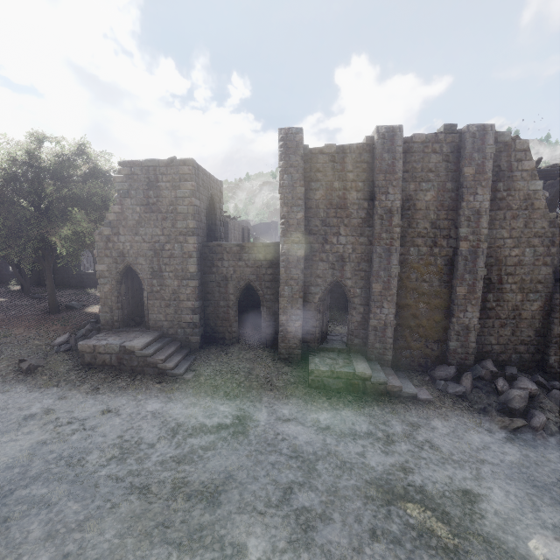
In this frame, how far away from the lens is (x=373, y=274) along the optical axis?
49.2 feet

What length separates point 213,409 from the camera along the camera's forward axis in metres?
12.5

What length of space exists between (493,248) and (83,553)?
19734 millimetres

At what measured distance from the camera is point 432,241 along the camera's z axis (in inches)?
584

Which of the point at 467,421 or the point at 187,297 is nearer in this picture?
the point at 467,421

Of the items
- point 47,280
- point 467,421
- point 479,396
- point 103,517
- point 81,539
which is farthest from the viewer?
point 47,280

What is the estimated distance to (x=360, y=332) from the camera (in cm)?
1584

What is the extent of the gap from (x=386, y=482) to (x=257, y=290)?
1094cm

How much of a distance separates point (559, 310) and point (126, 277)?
78.2ft

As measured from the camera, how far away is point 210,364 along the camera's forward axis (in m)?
15.5

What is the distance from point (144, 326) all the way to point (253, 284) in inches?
285

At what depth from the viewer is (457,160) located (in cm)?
1423

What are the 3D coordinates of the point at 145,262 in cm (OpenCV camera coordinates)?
(-776, -104, 1617)

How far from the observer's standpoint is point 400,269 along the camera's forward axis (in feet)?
49.8

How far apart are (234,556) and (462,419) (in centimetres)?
1087

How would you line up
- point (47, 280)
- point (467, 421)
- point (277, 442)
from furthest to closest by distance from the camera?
point (47, 280)
point (467, 421)
point (277, 442)

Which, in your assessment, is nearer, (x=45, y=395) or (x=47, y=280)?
(x=45, y=395)

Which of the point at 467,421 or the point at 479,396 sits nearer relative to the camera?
the point at 467,421

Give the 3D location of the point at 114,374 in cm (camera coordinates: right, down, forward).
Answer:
(-843, 483, 1423)

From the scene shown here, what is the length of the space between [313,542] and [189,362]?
9.97 metres

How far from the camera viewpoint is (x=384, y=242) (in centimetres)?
1473

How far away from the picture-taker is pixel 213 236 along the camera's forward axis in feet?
64.0

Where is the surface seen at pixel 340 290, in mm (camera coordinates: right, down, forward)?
(5430, 977, 25000)
